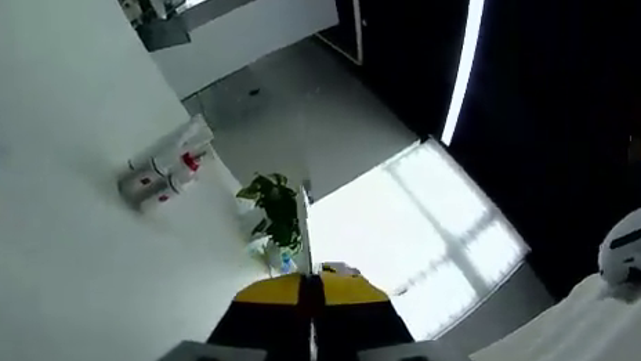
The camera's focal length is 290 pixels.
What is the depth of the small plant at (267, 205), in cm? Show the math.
Physical size ≈ 29.4 cm
Opposite edges: (264, 177), (271, 240)
Size in pixels = sqrt((271 - 264)^2 + (240 - 177)^2) = 63 px
Distance from the camera = focal length * physical size / size in pixels = 290 * 29.4 / 63 = 135.3 cm
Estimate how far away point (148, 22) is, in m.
2.031
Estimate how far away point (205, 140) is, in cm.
48.3
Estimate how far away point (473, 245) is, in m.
2.348
